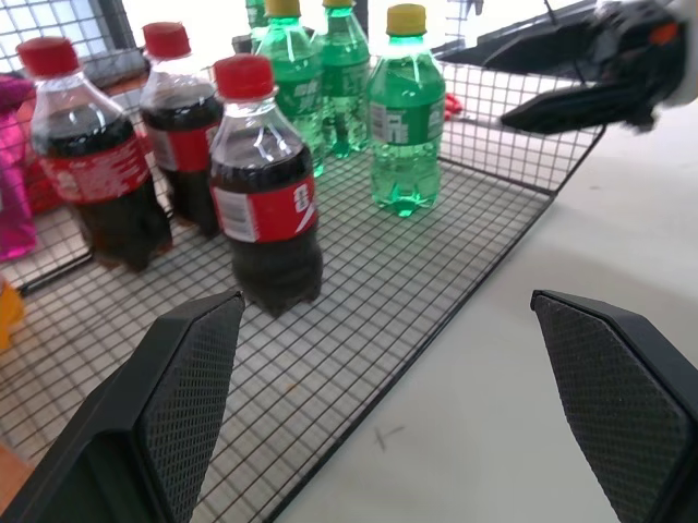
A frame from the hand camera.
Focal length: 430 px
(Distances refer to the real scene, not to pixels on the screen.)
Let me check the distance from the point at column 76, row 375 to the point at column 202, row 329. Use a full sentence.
The direct distance between the point at column 76, row 375 and the point at column 202, row 329 works out to 9.4 in.
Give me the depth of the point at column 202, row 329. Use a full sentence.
The point at column 202, row 329 appears at a camera distance of 3.1 in.
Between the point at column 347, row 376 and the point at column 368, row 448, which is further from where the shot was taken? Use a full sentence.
Of the point at column 368, row 448 and the point at column 347, row 376, the one farther from the camera is the point at column 347, row 376.
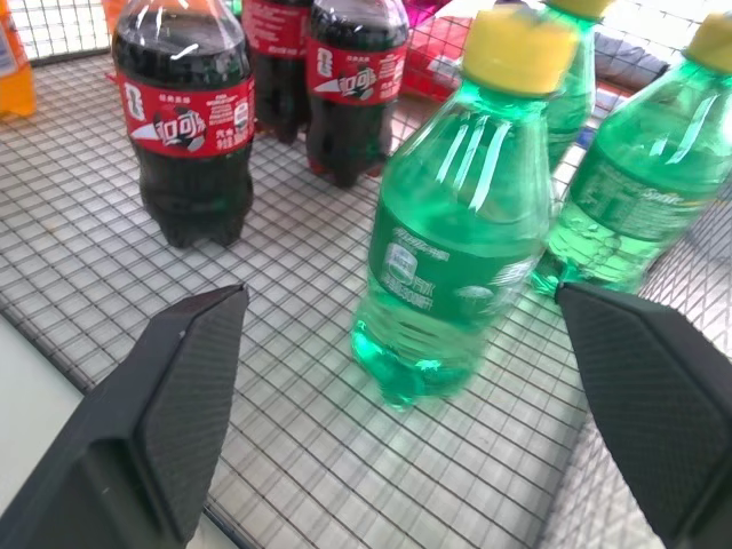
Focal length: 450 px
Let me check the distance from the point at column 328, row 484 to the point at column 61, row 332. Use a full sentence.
The direct distance between the point at column 328, row 484 and the point at column 61, row 332 works out to 5.7 in.
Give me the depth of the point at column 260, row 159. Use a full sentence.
The point at column 260, row 159 appears at a camera distance of 13.6 in.
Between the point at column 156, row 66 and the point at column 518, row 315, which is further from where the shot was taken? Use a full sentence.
Of the point at column 518, row 315 and the point at column 156, row 66, the one farther from the camera is the point at column 518, row 315.
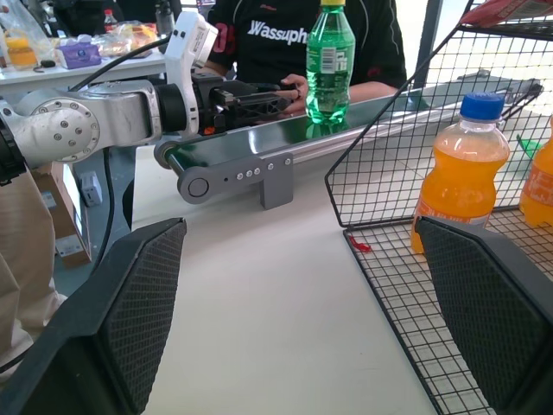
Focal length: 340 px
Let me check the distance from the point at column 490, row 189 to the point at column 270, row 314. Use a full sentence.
The direct distance between the point at column 490, row 189 and the point at column 270, row 314 works out to 8.2 in.
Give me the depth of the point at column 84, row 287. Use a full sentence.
The point at column 84, row 287 appears at a camera distance of 2.5 in.
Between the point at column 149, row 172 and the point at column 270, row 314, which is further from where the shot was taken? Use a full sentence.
Of the point at column 270, row 314 and the point at column 149, row 172, the one farther from the camera is the point at column 149, row 172.
